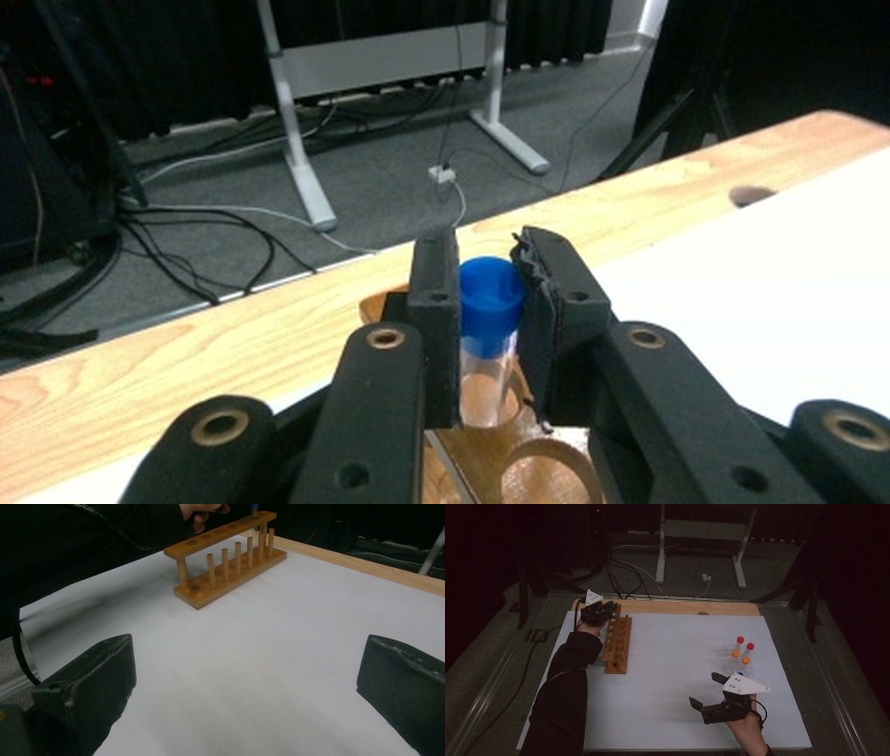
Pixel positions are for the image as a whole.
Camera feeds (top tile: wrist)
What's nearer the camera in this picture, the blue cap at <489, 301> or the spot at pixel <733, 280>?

blue cap at <489, 301>

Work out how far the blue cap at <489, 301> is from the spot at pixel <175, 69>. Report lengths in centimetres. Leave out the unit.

194.4

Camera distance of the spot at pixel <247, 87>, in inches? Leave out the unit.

70.2

